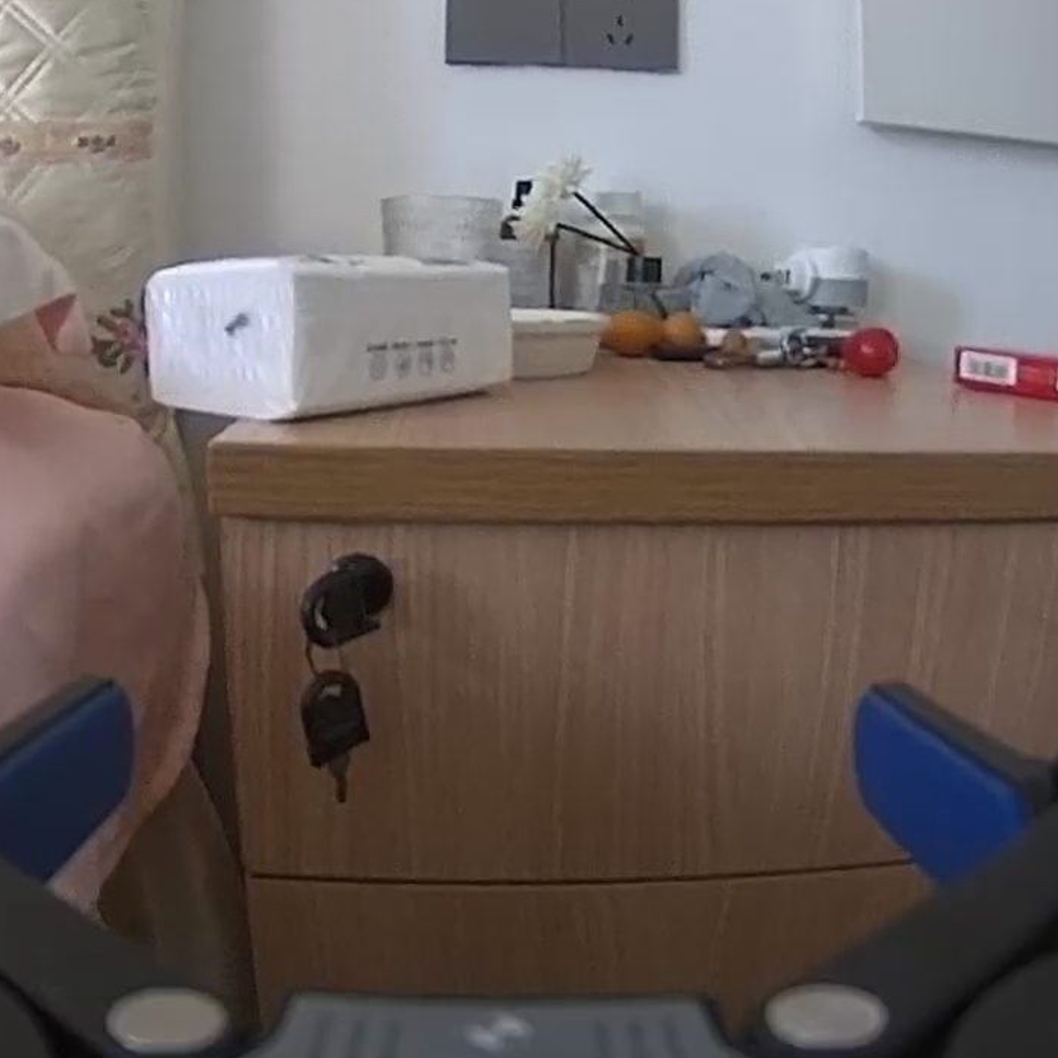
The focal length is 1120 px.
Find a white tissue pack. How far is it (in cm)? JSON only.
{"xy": [332, 339], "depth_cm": 40.8}
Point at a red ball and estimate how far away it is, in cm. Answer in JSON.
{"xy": [874, 348], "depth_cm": 60.3}
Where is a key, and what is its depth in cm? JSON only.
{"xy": [336, 715], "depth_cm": 35.5}
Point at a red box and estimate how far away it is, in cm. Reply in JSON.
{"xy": [1039, 377], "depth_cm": 52.4}
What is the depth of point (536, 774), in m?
0.390
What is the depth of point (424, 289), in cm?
44.8
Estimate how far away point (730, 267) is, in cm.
74.4
